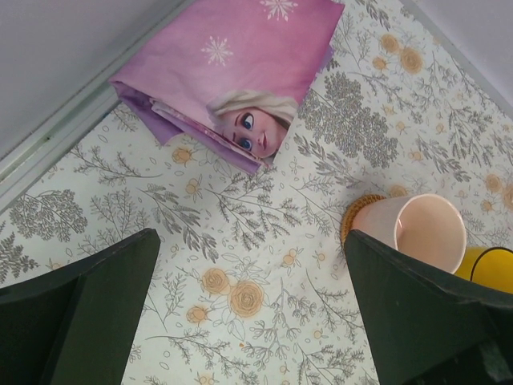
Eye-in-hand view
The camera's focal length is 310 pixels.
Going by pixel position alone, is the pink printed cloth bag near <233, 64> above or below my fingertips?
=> Above
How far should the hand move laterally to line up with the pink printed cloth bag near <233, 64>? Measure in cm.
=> 2.3 centimetres left
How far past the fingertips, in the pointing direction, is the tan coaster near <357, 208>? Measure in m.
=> ~0.156 metres
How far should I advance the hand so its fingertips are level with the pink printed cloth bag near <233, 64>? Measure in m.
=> ~0.250 metres
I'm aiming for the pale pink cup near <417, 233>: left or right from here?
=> Right
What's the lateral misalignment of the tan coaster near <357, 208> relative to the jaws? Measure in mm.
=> 127 millimetres right
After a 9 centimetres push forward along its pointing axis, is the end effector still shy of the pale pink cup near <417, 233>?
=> Yep
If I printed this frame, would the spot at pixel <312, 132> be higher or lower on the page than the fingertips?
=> Higher
